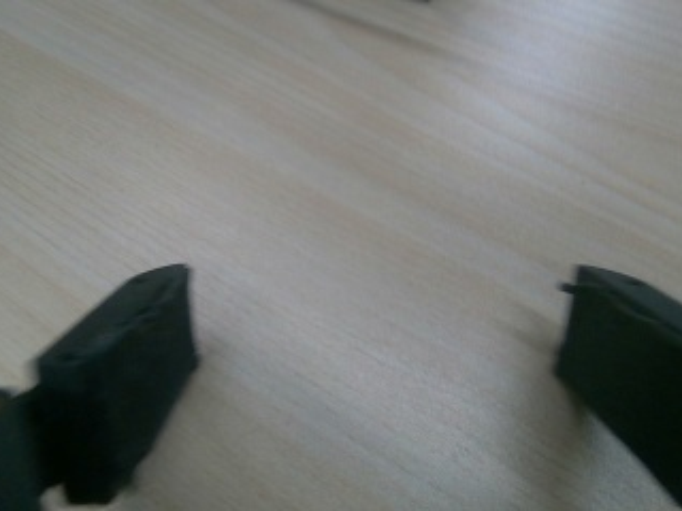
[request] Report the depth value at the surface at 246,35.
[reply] Its depth is about 161 mm.
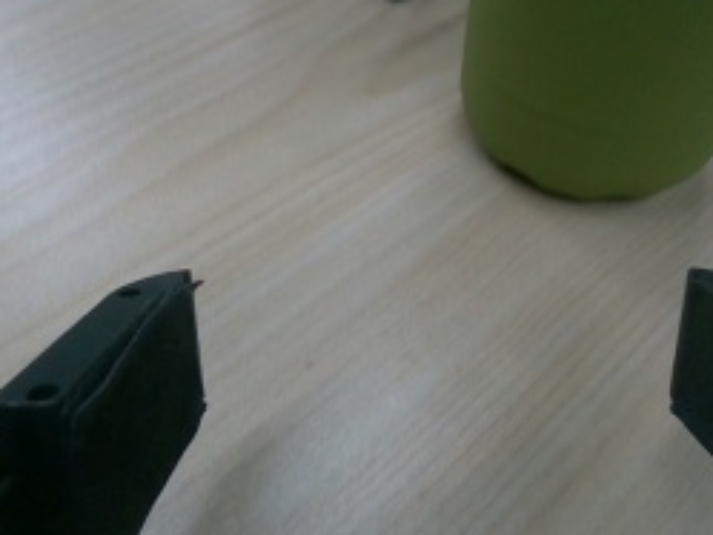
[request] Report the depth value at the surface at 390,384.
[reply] Its depth is about 127 mm.
